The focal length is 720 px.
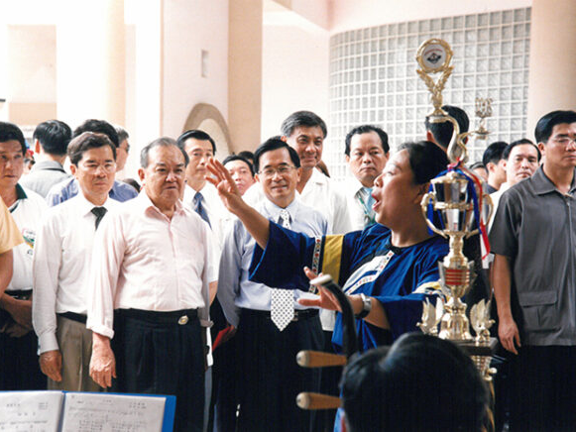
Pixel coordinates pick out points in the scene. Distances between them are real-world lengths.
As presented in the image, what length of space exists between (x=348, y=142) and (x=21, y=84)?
789 cm

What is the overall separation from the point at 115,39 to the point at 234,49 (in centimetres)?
288

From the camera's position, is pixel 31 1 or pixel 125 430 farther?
pixel 31 1

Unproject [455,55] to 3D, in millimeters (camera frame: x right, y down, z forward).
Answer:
(2383, -2277, 10278)

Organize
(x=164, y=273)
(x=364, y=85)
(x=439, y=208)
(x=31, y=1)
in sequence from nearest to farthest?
(x=439, y=208), (x=164, y=273), (x=31, y=1), (x=364, y=85)

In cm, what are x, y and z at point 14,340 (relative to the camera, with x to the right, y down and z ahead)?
(-123, 56, 324)

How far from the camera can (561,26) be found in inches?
283

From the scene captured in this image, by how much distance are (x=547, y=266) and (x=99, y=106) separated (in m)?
4.53

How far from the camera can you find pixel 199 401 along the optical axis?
306 centimetres

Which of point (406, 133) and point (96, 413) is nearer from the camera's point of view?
point (96, 413)

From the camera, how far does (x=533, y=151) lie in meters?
4.25

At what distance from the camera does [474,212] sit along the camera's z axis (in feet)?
6.04

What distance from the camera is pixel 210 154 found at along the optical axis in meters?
4.37

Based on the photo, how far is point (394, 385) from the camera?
935 mm

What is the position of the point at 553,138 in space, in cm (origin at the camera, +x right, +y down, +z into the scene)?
(119, -35, 325)

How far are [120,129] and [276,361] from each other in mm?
2185

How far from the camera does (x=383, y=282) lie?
2163 mm

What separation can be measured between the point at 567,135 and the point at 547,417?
1267 mm

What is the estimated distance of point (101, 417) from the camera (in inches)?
98.8

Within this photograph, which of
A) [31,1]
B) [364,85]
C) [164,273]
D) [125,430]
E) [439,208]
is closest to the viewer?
[439,208]

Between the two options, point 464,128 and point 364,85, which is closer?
point 464,128

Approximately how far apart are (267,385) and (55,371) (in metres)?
0.91

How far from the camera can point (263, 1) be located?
9663 millimetres
